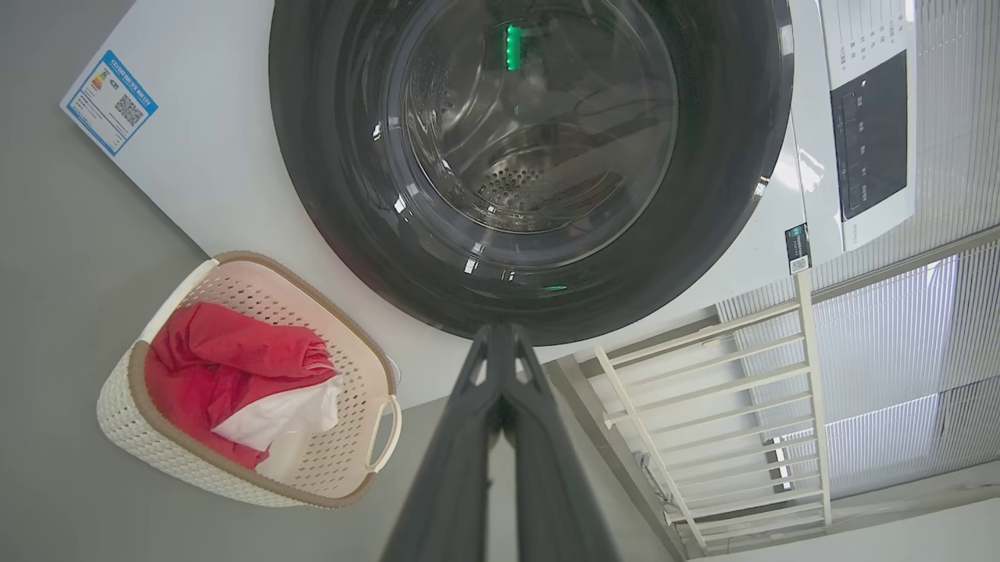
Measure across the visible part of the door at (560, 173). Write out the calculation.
Physical size ≈ 47.1 cm
Edges: (289, 173), (771, 173)
Size in the image = 771 - 289 = 482 px
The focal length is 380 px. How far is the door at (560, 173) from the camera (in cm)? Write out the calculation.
Depth = focal length · physical size / size in the image = 380 · 47.1 / 482 = 37.1 cm
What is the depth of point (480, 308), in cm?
45.6
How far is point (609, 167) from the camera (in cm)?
39.9
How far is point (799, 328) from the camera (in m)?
1.224
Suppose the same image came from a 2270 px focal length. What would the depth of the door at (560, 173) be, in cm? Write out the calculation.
Depth = focal length · physical size / size in the image = 2270 · 47.1 / 482 = 221.8 cm
